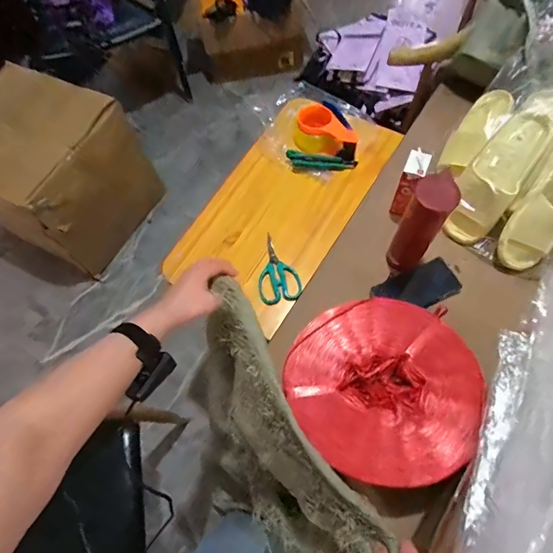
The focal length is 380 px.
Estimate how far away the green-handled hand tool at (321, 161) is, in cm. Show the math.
Edge pixels: (285, 154), (357, 164)
True size parallel to the image plane ~ 17.0 cm
Size in pixels = sqrt((357 - 285)**2 + (164 - 154)**2) = 73 px
Distance = focal length * true size / size in pixels = 380 * 17.0 / 73 = 88.5 cm
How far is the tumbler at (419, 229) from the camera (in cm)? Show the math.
Edge pixels: (450, 173), (388, 267)
True size parallel to the image plane ~ 20.0 cm
Size in pixels = sqrt((450 - 388)**2 + (267 - 173)**2) = 113 px
Distance = focal length * true size / size in pixels = 380 * 20.0 / 113 = 67.3 cm
